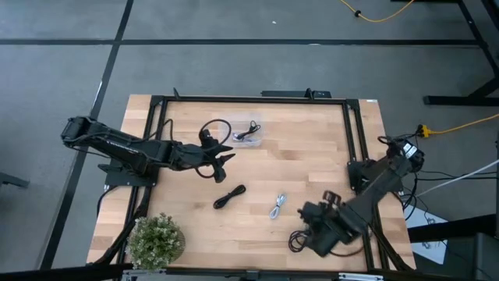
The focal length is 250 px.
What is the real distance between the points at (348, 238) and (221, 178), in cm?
38.9
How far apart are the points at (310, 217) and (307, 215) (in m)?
0.010
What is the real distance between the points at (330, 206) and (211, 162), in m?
0.399
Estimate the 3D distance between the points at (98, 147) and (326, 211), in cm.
71.6
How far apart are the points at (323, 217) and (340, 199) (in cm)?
10.1
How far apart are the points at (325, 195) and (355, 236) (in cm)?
19.4
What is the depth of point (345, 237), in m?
0.607
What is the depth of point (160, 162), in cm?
72.0
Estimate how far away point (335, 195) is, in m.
0.773
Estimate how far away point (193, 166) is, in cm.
77.7
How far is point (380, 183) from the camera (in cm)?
60.0
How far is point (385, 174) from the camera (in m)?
0.604
